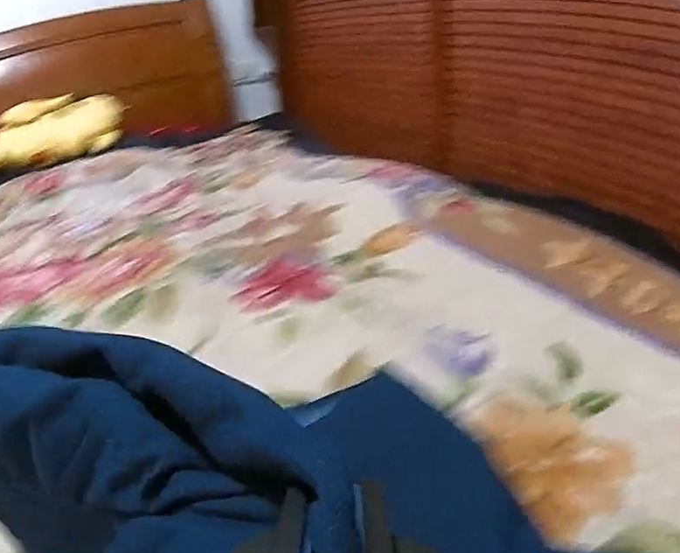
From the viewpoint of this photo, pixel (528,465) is 15in away.
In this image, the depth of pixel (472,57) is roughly 39in.
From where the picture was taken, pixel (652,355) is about 19in away.
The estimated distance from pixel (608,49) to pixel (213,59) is 56in.
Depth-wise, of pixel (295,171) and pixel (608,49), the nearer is pixel (608,49).
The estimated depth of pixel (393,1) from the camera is 44in.
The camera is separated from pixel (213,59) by 70in.
